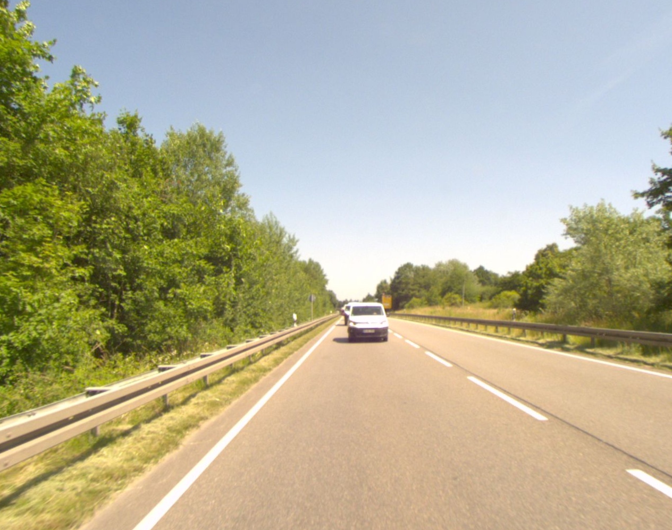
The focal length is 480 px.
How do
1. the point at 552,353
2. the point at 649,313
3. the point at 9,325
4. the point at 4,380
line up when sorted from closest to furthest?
1. the point at 4,380
2. the point at 9,325
3. the point at 552,353
4. the point at 649,313

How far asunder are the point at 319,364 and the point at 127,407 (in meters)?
9.47

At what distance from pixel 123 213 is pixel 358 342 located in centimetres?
1096

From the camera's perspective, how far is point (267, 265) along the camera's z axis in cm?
2476

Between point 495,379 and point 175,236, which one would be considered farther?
point 175,236

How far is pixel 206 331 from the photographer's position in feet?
55.8

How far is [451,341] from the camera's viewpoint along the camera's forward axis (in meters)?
20.7

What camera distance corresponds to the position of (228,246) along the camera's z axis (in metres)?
22.5

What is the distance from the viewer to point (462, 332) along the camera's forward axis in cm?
2634

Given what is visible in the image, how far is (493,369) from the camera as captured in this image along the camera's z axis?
11555 mm

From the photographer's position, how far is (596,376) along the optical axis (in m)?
9.92

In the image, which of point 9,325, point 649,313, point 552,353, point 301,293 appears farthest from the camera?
point 301,293

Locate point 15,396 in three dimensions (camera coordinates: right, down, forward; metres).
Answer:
(-5.16, 2.14, 7.78)

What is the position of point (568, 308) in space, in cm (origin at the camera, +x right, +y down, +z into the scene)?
(1271, 244, 2603)

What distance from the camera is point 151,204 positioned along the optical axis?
51.7 ft

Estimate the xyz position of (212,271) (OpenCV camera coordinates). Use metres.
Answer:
(-5.45, 0.39, 21.66)

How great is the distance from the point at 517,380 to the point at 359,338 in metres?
11.3

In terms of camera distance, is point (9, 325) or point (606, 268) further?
point (606, 268)

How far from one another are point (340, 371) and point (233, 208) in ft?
50.9

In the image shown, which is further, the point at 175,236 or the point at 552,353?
the point at 175,236

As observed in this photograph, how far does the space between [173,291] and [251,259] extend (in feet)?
23.6

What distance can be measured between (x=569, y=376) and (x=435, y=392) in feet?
11.1

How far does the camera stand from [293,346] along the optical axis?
19.5m
